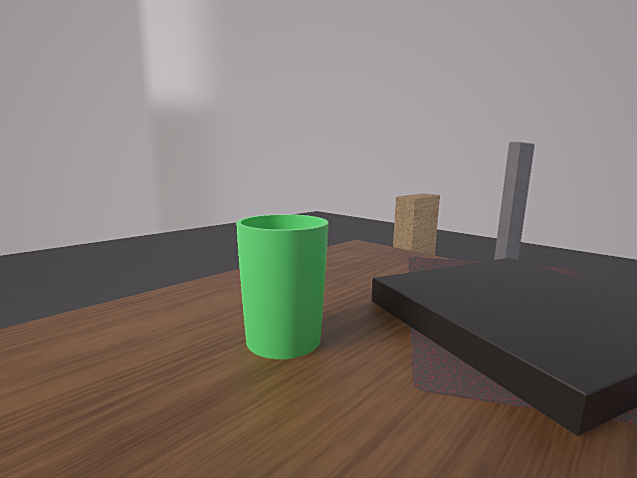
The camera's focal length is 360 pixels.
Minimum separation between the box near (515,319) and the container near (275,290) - 79 mm
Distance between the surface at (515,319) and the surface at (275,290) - 190 mm
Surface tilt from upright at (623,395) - 0 deg
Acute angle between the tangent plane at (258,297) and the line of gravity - 3 deg
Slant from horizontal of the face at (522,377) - 90 deg
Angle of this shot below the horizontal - 13 deg
